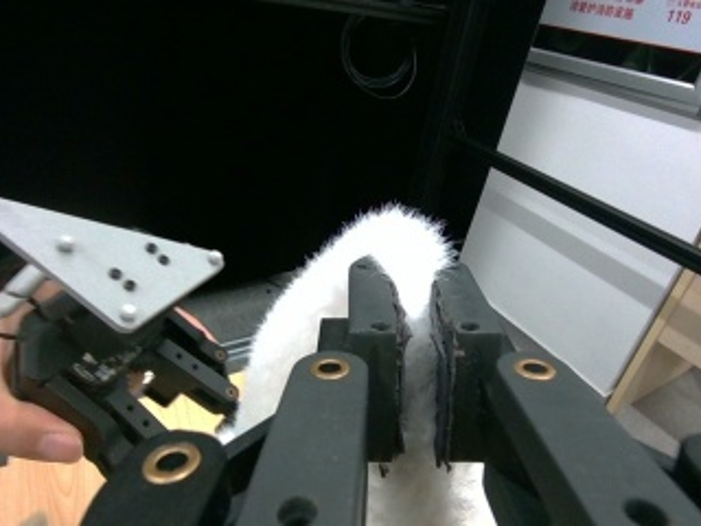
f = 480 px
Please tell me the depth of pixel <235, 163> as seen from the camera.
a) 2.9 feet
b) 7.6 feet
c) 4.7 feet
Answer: c) 4.7 feet
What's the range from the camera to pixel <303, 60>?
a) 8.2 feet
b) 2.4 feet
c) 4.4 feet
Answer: c) 4.4 feet
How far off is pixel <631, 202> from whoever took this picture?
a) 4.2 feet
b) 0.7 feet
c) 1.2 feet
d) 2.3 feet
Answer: a) 4.2 feet
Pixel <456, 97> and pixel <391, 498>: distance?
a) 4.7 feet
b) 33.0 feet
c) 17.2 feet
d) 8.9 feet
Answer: a) 4.7 feet
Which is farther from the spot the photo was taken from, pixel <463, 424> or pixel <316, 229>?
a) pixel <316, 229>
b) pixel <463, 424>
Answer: a) pixel <316, 229>
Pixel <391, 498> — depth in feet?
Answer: 0.3 feet.
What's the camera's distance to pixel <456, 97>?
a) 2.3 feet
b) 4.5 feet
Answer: b) 4.5 feet
